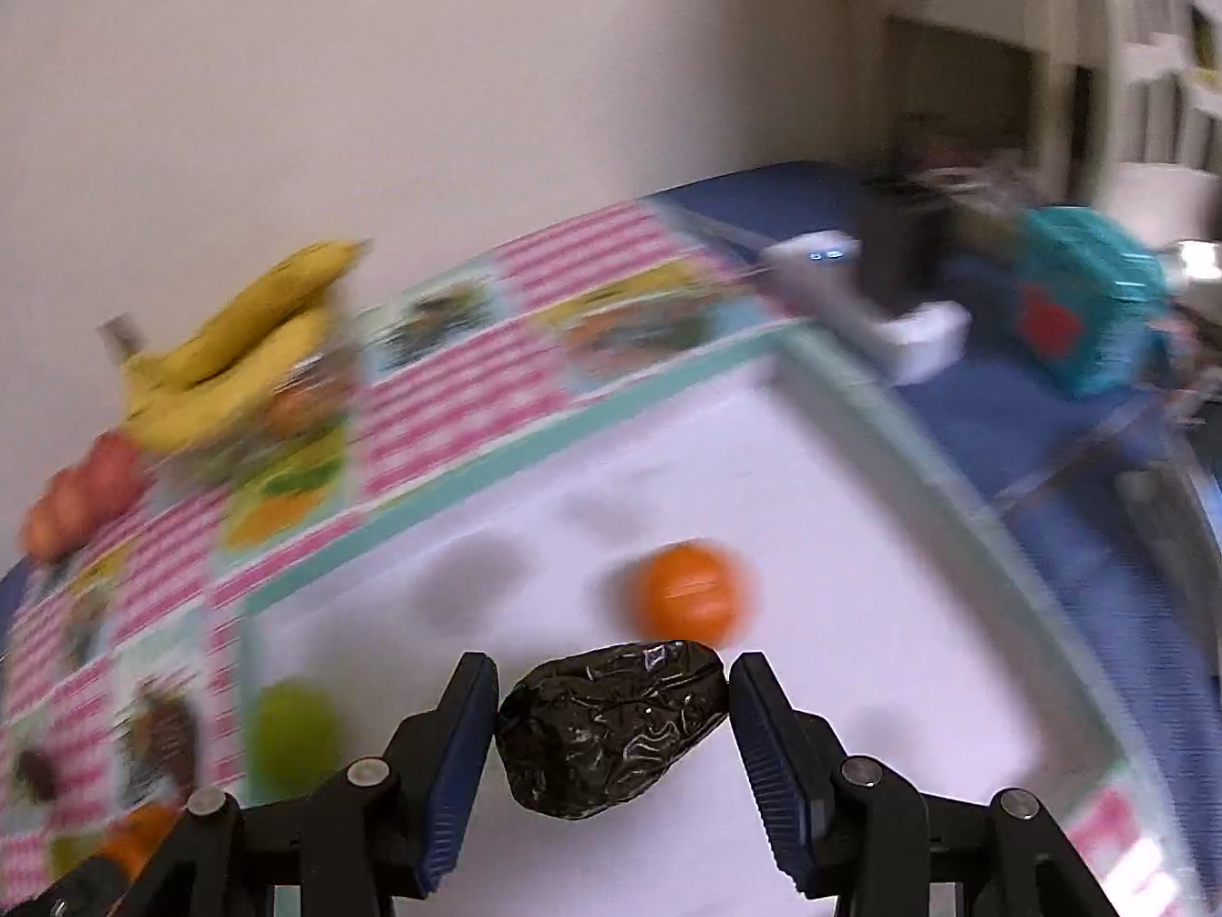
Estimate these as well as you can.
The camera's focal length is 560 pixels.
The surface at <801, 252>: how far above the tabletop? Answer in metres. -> ~0.027 m
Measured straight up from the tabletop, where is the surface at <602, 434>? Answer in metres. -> ~0.016 m
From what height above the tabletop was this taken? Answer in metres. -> ~0.191 m
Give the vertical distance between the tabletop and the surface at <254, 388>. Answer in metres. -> ~0.053 m
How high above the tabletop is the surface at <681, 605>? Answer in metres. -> ~0.030 m
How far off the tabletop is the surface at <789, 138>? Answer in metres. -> ~0.024 m
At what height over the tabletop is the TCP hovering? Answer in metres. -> ~0.067 m
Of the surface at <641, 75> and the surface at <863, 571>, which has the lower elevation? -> the surface at <863, 571>
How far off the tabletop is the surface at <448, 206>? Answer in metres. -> ~0.054 m
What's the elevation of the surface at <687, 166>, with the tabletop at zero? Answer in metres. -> ~0.017 m
